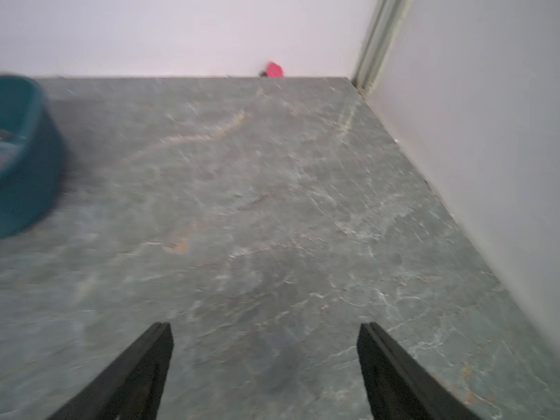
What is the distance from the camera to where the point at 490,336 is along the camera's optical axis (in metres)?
0.225

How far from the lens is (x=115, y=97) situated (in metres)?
0.332

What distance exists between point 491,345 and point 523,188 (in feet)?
0.504

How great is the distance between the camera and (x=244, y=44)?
0.381 metres

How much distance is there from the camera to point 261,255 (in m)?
0.230

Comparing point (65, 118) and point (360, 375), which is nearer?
point (360, 375)

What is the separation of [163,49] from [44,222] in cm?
29.2

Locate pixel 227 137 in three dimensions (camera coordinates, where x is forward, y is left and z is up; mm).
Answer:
(318, 73, 94)

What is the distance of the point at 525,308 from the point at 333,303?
192 mm

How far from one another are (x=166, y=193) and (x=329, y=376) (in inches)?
8.72

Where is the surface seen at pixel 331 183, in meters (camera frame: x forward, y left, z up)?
(0.299, -0.063, 0.031)

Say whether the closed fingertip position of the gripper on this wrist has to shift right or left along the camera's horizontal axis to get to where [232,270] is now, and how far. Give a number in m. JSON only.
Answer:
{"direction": "left", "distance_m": 0.038}

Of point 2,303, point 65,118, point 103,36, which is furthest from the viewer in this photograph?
point 103,36

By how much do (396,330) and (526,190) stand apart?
0.649 ft

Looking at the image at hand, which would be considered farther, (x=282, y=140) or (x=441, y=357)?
(x=282, y=140)

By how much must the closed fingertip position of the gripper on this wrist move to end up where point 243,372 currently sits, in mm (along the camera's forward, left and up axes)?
(79, 21, -64)

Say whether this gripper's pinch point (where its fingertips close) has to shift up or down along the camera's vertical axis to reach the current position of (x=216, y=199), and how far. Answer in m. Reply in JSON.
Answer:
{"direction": "up", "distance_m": 0.060}

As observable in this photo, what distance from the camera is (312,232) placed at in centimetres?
25.5

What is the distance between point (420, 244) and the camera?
269 millimetres

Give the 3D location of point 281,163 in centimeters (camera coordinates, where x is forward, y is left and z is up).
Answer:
(30.6, 0.0, 5.6)

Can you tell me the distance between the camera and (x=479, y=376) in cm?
20.5

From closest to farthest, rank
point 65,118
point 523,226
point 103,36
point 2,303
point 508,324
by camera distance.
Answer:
point 2,303 → point 508,324 → point 523,226 → point 65,118 → point 103,36

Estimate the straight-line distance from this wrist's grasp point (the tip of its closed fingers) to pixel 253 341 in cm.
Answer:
10.5

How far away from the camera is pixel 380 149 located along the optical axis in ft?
1.164

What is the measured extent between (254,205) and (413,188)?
0.687ft

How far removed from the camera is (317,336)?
199 mm

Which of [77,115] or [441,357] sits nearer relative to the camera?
[441,357]
